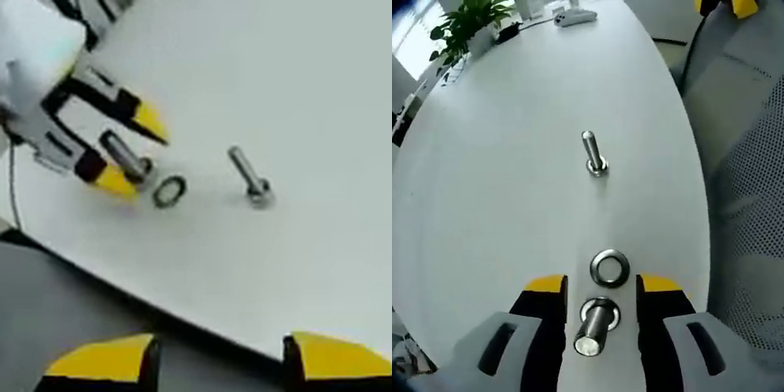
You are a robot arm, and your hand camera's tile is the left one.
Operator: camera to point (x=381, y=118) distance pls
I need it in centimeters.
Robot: ~32.7cm
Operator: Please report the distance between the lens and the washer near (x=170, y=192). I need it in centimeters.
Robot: ~40.0cm
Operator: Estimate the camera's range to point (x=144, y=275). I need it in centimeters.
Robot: ~35.3cm
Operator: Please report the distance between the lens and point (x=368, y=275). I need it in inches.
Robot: ~10.2in
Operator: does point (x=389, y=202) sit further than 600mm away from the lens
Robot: no
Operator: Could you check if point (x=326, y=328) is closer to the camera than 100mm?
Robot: no
